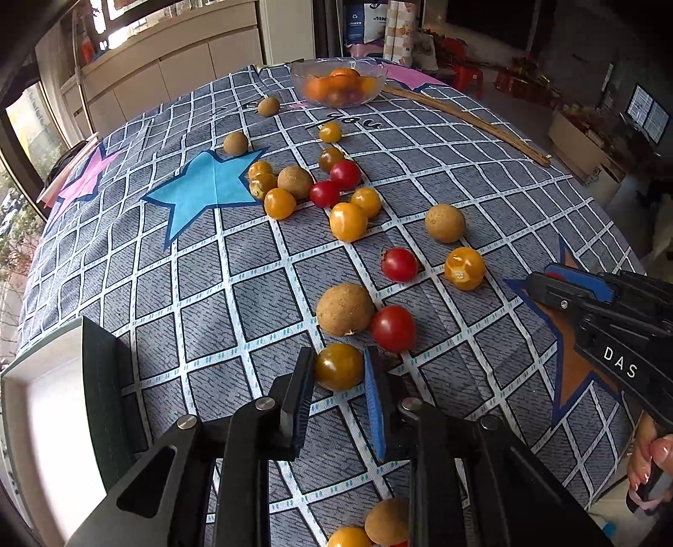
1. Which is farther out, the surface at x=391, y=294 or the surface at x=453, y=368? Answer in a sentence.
Seen from the camera, of the surface at x=391, y=294 and the surface at x=453, y=368 the further one is the surface at x=391, y=294.
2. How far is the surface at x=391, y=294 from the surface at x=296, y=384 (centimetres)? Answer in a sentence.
As the crow flies, the surface at x=391, y=294 to the surface at x=296, y=384 is 8.1 cm.
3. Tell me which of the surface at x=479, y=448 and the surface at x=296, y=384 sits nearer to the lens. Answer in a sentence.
Between the surface at x=479, y=448 and the surface at x=296, y=384, the one that comes first in depth is the surface at x=479, y=448.
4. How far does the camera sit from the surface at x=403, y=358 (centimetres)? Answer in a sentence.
The surface at x=403, y=358 appears at a camera distance of 12.9 cm.
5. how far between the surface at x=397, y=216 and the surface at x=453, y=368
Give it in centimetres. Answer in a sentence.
From the surface at x=397, y=216 to the surface at x=453, y=368 it is 10.8 cm.
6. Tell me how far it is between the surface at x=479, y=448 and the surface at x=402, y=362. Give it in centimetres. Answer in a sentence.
Going straight from the surface at x=479, y=448 to the surface at x=402, y=362 covers 7.4 cm.
